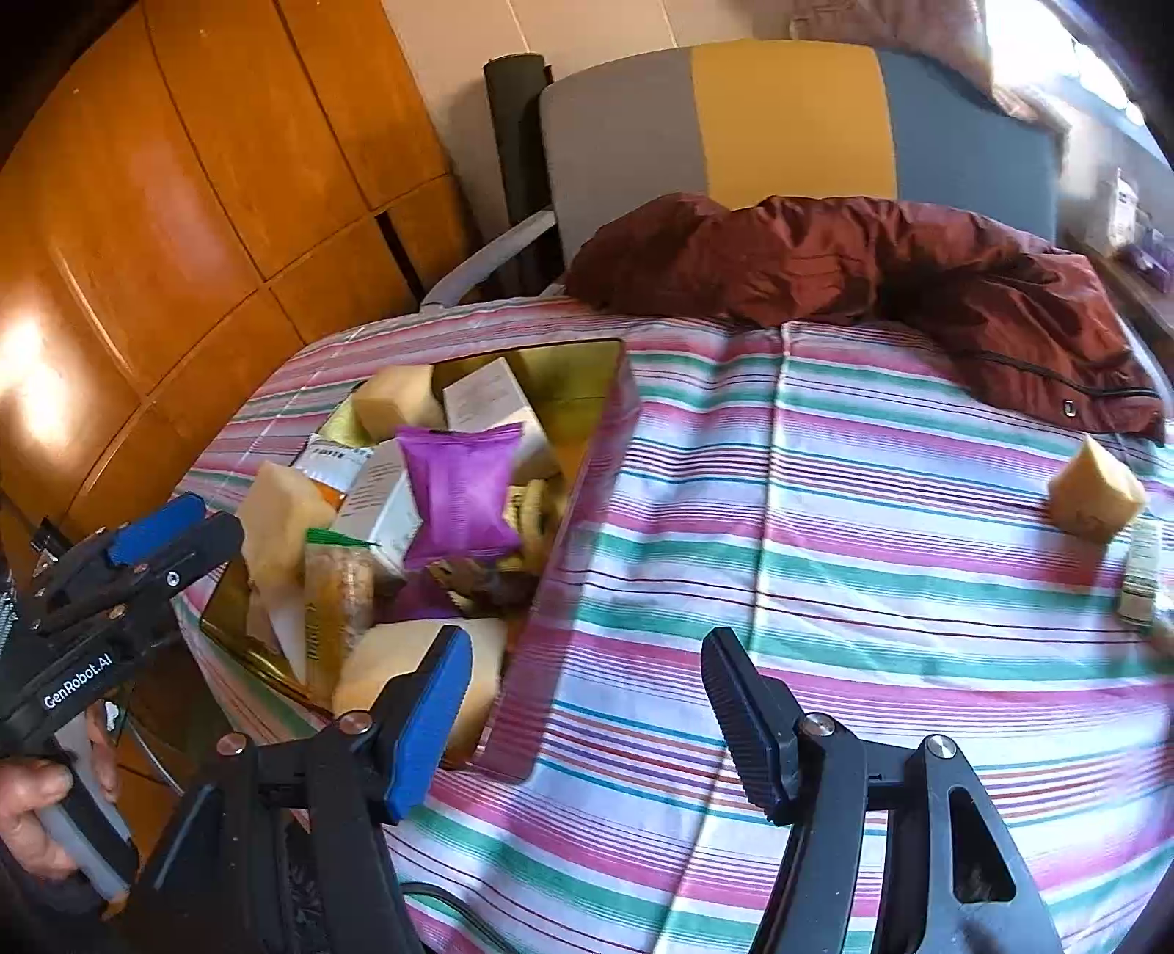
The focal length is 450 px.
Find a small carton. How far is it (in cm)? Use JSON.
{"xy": [381, 514], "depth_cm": 22.5}
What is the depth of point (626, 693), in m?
0.190
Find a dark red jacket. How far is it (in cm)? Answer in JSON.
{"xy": [882, 253], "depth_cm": 26.0}
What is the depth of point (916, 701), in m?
0.148
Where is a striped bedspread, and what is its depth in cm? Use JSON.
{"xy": [808, 488], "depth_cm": 23.2}
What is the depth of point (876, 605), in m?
0.182
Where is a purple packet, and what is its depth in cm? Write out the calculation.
Location: (458, 475)
Endpoints: (459, 432), (463, 556)
Apparent size = sqrt((463 - 459)**2 + (556 - 432)**2) = 124 px
Actual size ~ 5.2 cm
Distance from the camera = focal length * actual size / apparent size = 450 * 5.2 / 124 = 18.9 cm
